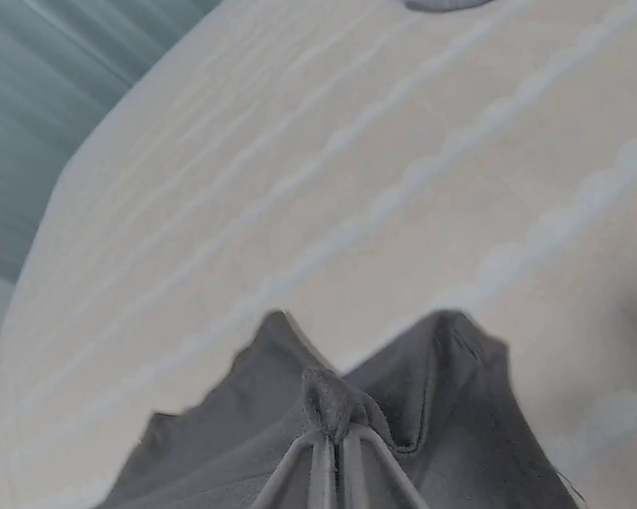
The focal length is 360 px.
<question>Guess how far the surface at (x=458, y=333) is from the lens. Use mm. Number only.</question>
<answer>140</answer>
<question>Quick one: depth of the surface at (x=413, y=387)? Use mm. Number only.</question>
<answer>133</answer>
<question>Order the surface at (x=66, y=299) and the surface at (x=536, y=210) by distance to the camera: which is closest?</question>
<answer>surface at (x=536, y=210)</answer>
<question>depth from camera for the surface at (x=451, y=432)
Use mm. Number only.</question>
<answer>120</answer>
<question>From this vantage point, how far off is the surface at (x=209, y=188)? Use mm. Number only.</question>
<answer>341</answer>
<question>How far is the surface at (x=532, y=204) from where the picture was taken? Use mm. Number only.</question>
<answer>152</answer>
